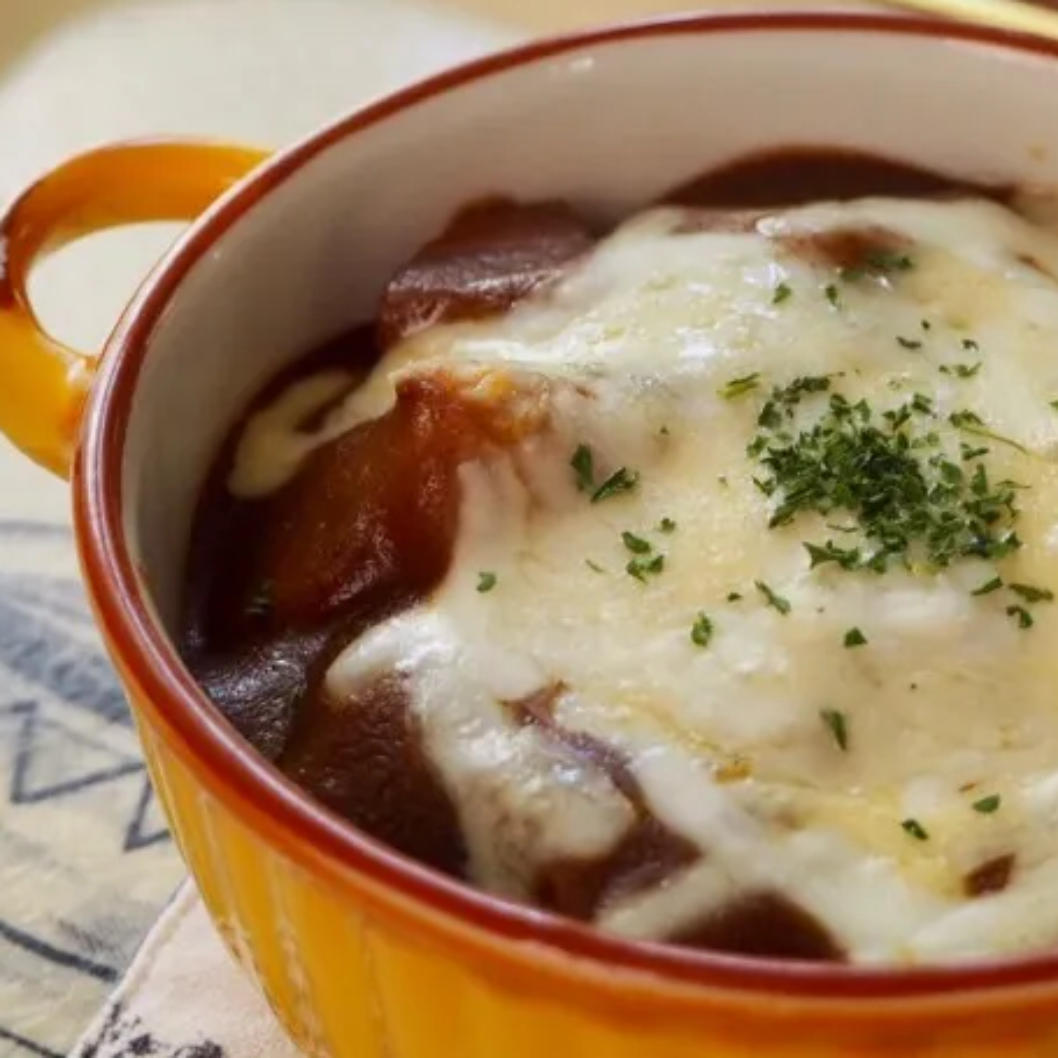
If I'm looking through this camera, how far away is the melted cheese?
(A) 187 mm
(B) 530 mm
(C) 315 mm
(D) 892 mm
C
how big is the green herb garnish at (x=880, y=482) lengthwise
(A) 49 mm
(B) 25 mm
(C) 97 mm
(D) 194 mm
B
